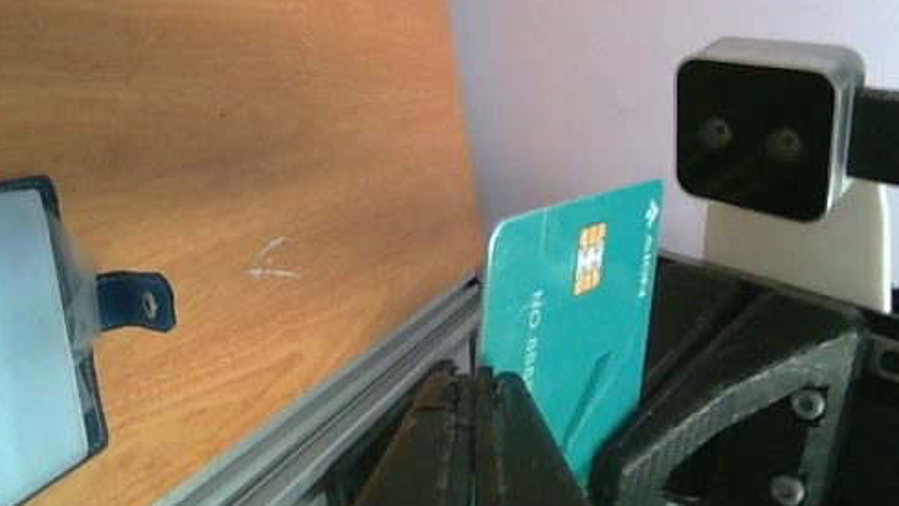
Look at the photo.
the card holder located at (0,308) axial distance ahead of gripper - 4 in
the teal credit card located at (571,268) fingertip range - 1 in
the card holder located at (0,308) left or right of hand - left
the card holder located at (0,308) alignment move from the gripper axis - 6 in left, 3 in down
